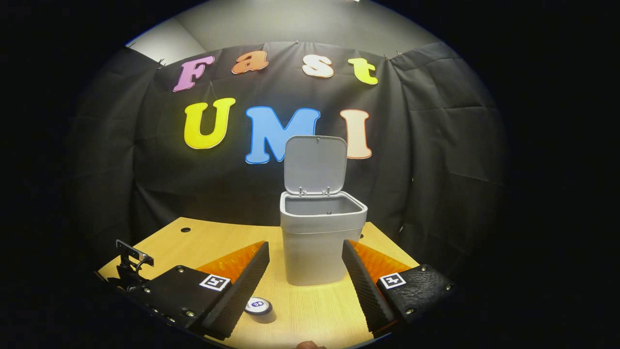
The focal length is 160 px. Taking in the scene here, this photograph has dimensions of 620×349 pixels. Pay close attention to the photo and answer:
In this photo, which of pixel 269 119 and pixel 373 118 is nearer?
pixel 269 119

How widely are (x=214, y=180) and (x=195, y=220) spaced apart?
296 mm

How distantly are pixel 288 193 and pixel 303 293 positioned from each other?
36.0cm

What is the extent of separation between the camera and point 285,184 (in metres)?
0.48

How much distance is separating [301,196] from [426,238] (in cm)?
82.9

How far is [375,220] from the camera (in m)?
0.83

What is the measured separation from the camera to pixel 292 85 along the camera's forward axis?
64.7 centimetres

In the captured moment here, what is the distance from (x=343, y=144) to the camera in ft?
1.57

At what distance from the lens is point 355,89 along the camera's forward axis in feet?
2.29

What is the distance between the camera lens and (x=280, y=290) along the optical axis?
32.2cm

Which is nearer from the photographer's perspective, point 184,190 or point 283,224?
point 283,224

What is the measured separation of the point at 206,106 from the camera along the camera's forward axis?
58.4cm

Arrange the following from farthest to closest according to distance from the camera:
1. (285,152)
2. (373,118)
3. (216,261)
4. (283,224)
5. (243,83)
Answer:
1. (373,118)
2. (243,83)
3. (285,152)
4. (283,224)
5. (216,261)

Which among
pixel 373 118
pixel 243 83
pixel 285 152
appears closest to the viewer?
pixel 285 152

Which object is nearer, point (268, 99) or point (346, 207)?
point (346, 207)

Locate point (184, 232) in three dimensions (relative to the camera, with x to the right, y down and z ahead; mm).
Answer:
(-575, 289, 503)

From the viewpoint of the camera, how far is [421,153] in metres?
0.71

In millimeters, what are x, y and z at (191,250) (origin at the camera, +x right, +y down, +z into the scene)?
(-447, 318, 403)

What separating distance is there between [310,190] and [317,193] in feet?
0.09

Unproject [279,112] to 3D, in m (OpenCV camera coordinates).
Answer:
(-0.128, -0.351, 0.659)

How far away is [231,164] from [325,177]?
1.478 feet

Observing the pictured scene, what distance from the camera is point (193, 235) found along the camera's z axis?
0.51 metres

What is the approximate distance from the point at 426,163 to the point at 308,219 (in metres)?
0.81
